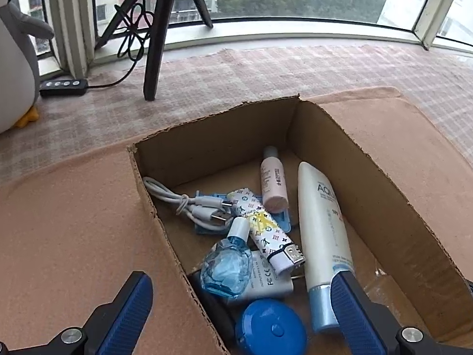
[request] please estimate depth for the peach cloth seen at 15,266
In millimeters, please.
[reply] Approximately 186mm.
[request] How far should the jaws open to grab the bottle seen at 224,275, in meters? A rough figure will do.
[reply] Approximately 0.03m.
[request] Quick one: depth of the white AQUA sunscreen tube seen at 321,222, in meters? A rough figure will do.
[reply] Approximately 0.21m.
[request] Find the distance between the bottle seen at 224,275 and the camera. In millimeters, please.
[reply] Approximately 176mm.
